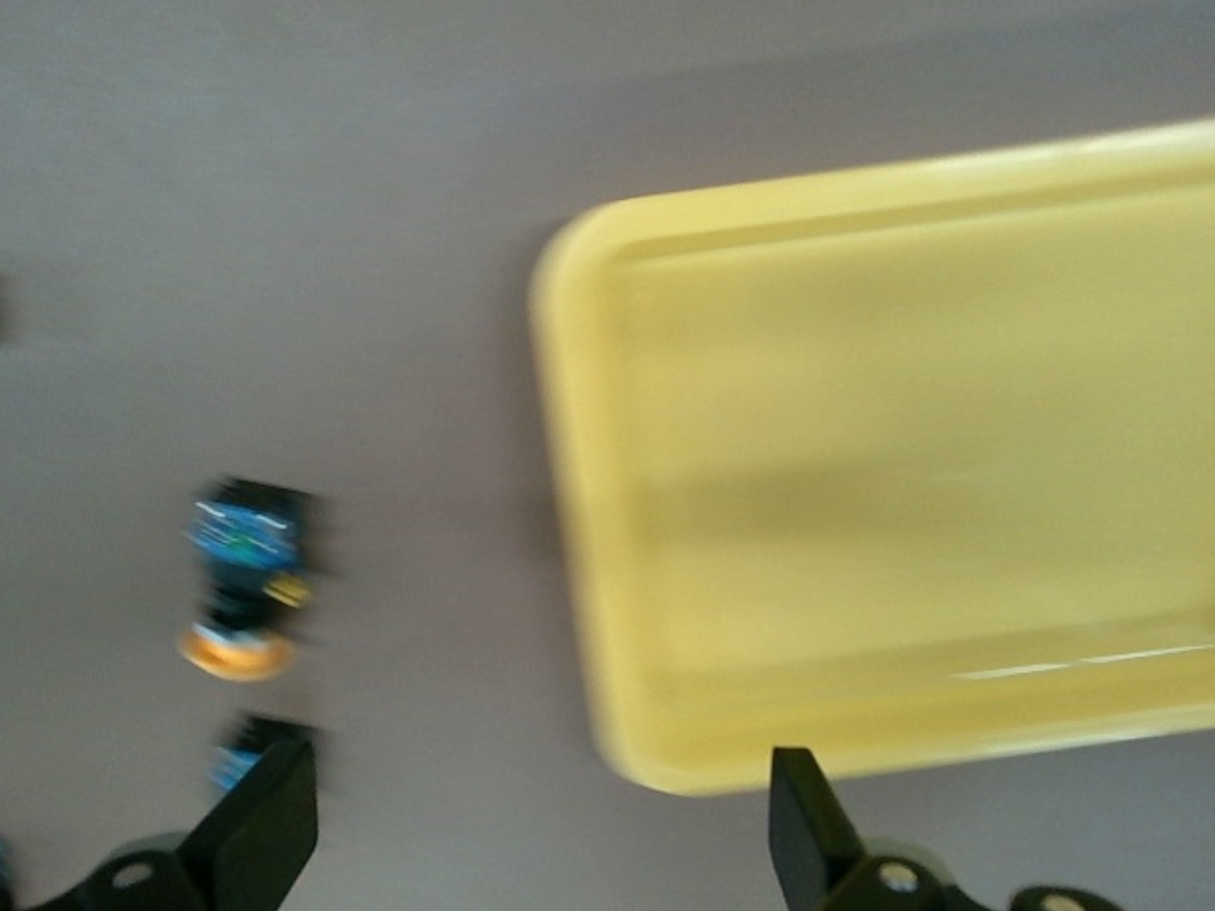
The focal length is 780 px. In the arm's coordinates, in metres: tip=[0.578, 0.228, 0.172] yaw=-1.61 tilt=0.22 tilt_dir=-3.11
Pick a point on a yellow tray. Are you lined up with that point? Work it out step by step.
Yellow tray: at (893, 425)
Where the gripper would land: (566, 489)
Offset right in the image ≈ 0.138 m
Offset up in the image ≈ 0.025 m
Image right, in the arm's axes = (cos(yaw), sin(yaw)) = (cos(-1.61), sin(-1.61)) = (-0.039, -0.999)
Image up, in the arm's axes = (-sin(yaw), cos(yaw)) = (0.999, -0.039)
Move = offset right × image right + offset up × image up = 0.138 × (-0.039, -0.999) + 0.025 × (0.999, -0.039) = (0.020, -0.139) m
Target = tip + move = (0.578, 0.228) + (0.020, -0.139) = (0.598, 0.089) m
Distance to move = √(0.020² + (-0.139)²) = 0.140 m
Lined up (within 0.02 m)? 0.140 ≥ 0.02, so no
